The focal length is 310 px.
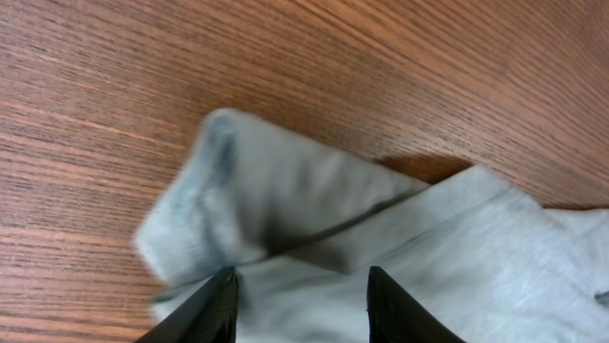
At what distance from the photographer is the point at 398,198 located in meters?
0.13

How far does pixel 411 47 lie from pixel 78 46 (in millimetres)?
108

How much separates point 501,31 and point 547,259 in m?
0.13

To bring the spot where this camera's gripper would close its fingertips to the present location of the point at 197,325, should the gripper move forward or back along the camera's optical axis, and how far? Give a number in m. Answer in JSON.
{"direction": "back", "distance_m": 0.033}

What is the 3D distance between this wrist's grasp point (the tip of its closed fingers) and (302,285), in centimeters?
2.6

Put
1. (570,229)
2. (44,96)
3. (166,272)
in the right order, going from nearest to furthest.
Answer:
(44,96) → (166,272) → (570,229)

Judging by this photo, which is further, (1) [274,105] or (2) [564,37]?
(2) [564,37]

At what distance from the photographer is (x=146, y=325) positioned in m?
0.11

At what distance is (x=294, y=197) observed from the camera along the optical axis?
0.372 feet

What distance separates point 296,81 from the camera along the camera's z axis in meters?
0.10

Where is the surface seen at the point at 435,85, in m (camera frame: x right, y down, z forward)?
(0.053, -0.035, 0.124)

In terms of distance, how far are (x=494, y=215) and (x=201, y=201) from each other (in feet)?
0.44

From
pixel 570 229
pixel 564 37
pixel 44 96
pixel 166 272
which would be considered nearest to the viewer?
pixel 44 96

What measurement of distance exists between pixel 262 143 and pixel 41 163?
2.50 inches

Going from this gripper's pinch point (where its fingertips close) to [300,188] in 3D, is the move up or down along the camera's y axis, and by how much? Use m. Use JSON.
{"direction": "up", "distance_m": 0.028}

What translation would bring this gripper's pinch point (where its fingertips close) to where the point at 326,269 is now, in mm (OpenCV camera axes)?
(10, 5, 28)

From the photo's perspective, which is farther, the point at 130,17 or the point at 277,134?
the point at 277,134

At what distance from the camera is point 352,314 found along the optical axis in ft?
0.42

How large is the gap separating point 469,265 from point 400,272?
0.133 ft

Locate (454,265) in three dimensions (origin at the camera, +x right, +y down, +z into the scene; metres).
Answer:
(0.072, 0.044, 0.147)

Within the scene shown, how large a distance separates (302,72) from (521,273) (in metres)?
0.16

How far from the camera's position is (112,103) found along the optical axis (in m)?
0.09

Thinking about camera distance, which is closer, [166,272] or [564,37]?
[166,272]

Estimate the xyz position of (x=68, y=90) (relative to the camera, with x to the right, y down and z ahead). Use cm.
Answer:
(-6.5, -2.3, 8.4)

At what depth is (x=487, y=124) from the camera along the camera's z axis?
139 mm

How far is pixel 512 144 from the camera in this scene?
0.485 feet

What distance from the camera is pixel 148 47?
0.288 ft
